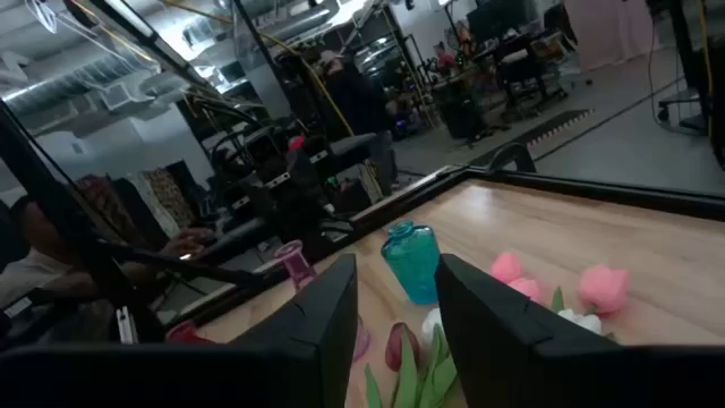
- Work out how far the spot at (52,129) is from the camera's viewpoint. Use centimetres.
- 401.4 cm
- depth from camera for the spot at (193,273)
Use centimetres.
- 70.7 cm
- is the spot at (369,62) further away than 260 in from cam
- no
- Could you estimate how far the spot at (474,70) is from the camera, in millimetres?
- 4665 mm
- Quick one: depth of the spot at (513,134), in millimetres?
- 3881 mm
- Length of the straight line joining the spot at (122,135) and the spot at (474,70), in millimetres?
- 4342 mm
